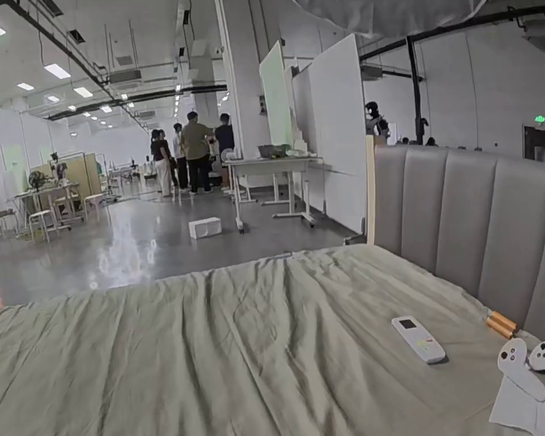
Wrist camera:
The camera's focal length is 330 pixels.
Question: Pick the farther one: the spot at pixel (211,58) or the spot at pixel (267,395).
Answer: The spot at pixel (211,58)

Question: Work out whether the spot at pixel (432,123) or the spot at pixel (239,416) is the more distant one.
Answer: The spot at pixel (432,123)

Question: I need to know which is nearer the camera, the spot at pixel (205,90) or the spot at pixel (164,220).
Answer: The spot at pixel (164,220)

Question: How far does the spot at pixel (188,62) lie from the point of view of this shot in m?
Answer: About 7.13 m

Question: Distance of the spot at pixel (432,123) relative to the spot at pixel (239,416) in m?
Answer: About 9.74 m

